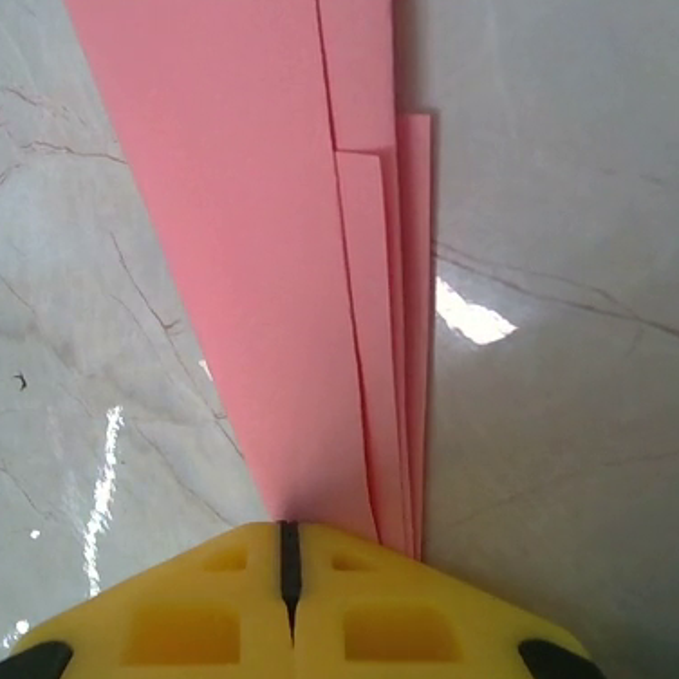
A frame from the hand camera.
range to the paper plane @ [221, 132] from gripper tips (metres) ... 0.056
